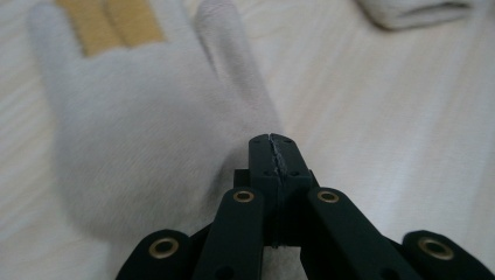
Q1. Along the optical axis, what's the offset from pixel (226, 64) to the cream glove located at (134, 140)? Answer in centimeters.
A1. -2.0 centimeters

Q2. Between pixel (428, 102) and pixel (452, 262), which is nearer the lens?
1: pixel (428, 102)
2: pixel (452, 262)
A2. 2

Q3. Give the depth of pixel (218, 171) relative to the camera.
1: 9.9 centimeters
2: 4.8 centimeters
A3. 1

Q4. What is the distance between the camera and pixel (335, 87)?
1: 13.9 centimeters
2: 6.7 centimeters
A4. 1

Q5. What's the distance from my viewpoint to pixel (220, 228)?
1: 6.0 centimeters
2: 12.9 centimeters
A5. 1

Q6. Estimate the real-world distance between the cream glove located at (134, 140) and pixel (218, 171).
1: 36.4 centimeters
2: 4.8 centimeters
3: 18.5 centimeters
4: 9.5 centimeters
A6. 2

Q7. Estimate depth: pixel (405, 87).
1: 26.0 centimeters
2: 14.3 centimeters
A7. 2

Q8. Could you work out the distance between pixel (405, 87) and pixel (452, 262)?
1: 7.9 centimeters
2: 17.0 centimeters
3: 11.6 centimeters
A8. 3

